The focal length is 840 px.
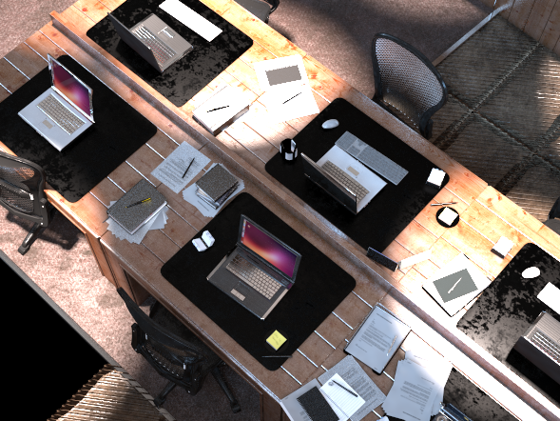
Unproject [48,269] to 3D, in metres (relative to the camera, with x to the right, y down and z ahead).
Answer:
(-1.48, 0.37, 5.33)

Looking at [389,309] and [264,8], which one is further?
[264,8]

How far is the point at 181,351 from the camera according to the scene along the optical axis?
4301 mm

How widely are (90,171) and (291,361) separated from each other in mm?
1598

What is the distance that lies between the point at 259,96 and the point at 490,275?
1.71 metres

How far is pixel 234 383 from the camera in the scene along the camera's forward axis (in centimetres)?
499

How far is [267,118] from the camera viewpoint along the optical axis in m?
5.01

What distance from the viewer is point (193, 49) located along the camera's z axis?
5234 millimetres

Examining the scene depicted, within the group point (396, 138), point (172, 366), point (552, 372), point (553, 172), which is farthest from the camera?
point (553, 172)

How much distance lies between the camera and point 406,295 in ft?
14.4

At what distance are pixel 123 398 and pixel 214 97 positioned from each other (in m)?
1.86

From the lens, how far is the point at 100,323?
5.16 metres

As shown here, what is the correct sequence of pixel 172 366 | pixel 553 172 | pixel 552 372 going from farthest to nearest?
pixel 553 172
pixel 172 366
pixel 552 372

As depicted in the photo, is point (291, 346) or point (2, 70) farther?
point (2, 70)

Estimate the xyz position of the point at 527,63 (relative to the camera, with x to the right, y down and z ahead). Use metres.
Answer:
(1.78, -1.06, 6.16)

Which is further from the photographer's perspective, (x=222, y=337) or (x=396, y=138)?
(x=396, y=138)

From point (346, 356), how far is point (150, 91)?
6.37 feet

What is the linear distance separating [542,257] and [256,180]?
1616 mm

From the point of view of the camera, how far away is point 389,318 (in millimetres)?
4408

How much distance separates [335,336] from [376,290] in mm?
343

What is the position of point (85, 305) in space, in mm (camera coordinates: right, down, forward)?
(-1215, 590, 5215)

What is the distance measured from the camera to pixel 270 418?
182 inches

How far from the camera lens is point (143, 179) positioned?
4739 millimetres
